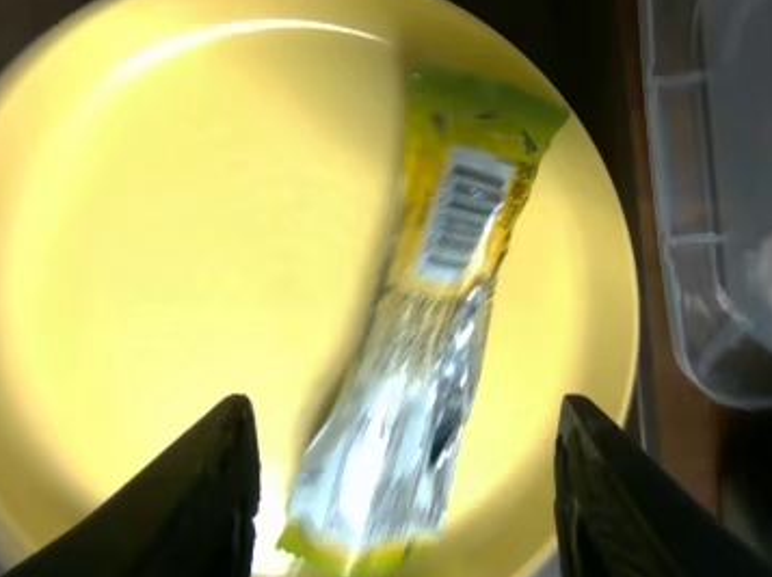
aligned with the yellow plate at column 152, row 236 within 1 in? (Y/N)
N.

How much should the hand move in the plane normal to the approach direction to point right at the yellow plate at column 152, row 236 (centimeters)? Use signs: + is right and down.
(-7, 2)

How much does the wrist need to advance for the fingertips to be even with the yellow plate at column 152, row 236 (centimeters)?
10

